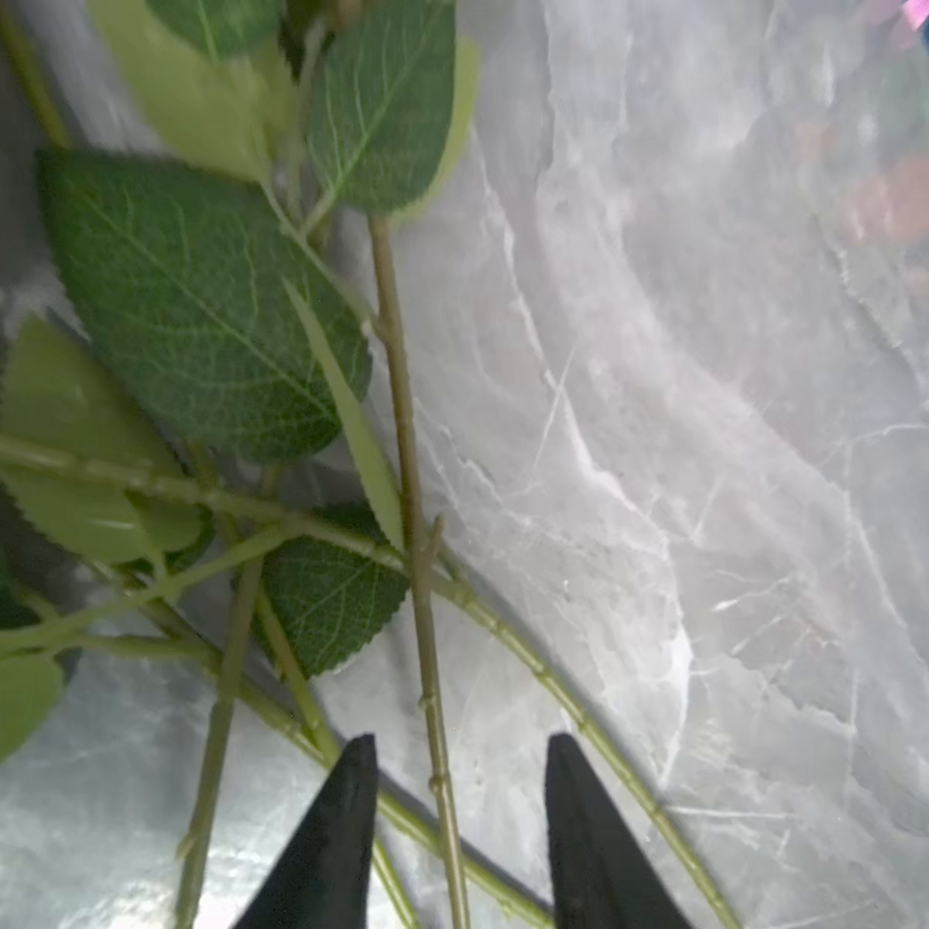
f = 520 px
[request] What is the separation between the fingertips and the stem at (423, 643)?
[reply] Approx. 1.2 inches.
